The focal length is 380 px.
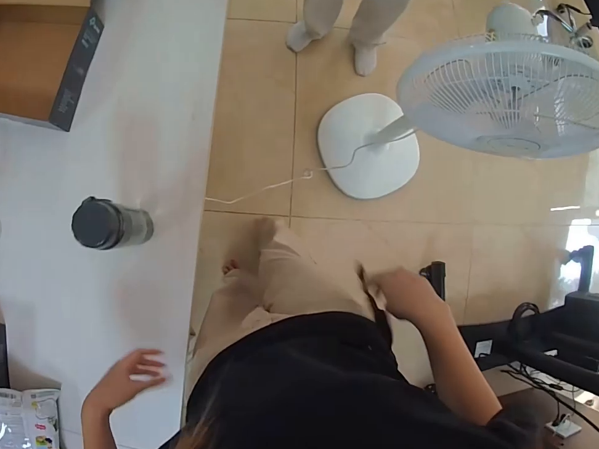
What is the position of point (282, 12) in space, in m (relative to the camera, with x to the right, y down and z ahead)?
(-0.043, -0.889, 1.419)

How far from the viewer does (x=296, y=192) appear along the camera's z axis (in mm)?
1394

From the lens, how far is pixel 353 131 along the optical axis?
136.0 cm

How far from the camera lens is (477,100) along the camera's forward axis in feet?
1.801

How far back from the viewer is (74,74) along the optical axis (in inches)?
21.08

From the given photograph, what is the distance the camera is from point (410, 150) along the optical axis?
56.18 inches

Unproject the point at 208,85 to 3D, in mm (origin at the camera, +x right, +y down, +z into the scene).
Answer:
(-156, -243, 615)

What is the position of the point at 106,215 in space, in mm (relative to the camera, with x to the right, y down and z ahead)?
(-224, -6, 403)

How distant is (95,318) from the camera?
588 millimetres

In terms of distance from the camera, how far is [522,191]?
5.182 feet

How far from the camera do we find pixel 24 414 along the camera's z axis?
0.492 m

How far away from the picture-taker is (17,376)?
56.1cm
